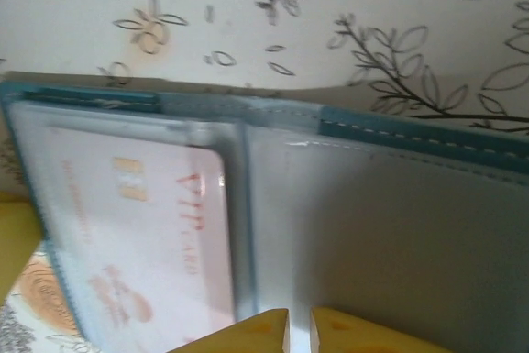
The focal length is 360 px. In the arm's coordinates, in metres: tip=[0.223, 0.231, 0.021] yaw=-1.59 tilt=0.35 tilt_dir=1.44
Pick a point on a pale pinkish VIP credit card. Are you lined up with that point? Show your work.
Pale pinkish VIP credit card: at (137, 211)
Where the gripper would land: (305, 313)
Error right in the image: about -0.048 m
Error up in the image: about 0.025 m
Image right, in the arm's axes = (cos(yaw), sin(yaw)) = (cos(-1.59), sin(-1.59)) = (-0.019, -1.000)
Image up, in the arm's axes = (-sin(yaw), cos(yaw)) = (1.000, -0.019)
Move = error right * image right + error up * image up = -0.048 * (-0.019, -1.000) + 0.025 * (1.000, -0.019) = (0.026, 0.048) m
New position = tip + move = (0.223, 0.231) + (0.026, 0.048) = (0.249, 0.279) m
Length of the move = sqrt(0.026^2 + 0.048^2) = 0.055 m
Lined up (within 0.02 m)? 0.055 >= 0.02, so no
